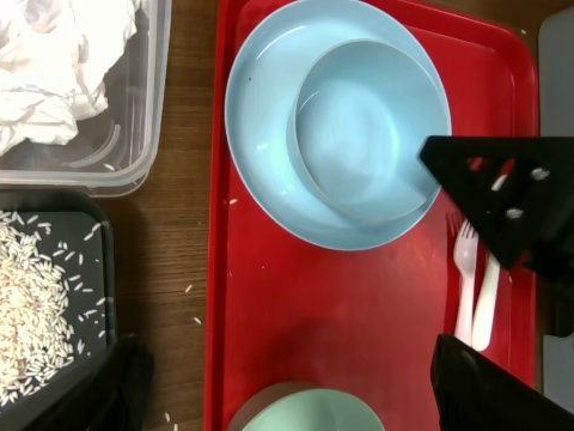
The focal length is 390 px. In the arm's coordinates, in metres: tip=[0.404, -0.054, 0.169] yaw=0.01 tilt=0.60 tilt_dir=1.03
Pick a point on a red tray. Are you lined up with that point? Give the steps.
Red tray: at (328, 317)
Going straight down, the gripper lands at: (201, 276)
Error right in the image ≈ 0.096 m
Error up in the image ≈ -0.033 m
Image right, in the arm's axes = (cos(yaw), sin(yaw)) = (cos(0.01), sin(0.01)) = (1.000, 0.010)
Image up, in the arm's axes = (-sin(yaw), cos(yaw)) = (-0.010, 1.000)
Move = error right × image right + error up × image up = 0.096 × (1.000, 0.010) + (-0.033) × (-0.010, 1.000) = (0.096, -0.032) m
Target = tip + move = (0.404, -0.054) + (0.096, -0.032) = (0.500, -0.086) m
Distance to move = √(0.096² + (-0.032)²) = 0.101 m
Lined up (within 0.02 m)? 0.101 ≥ 0.02, so no
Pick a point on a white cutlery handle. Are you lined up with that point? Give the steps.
White cutlery handle: at (487, 299)
Going straight down, the gripper lands at: (201, 276)
Error right in the image ≈ 0.246 m
Error up in the image ≈ -0.025 m
Image right, in the arm's axes = (cos(yaw), sin(yaw)) = (cos(0.01), sin(0.01)) = (1.000, 0.010)
Image up, in the arm's axes = (-sin(yaw), cos(yaw)) = (-0.010, 1.000)
Move = error right × image right + error up × image up = 0.246 × (1.000, 0.010) + (-0.025) × (-0.010, 1.000) = (0.246, -0.023) m
Target = tip + move = (0.404, -0.054) + (0.246, -0.023) = (0.650, -0.077) m
Distance to move = √(0.246² + (-0.023)²) = 0.247 m
Lined up (within 0.02 m)? 0.247 ≥ 0.02, so no
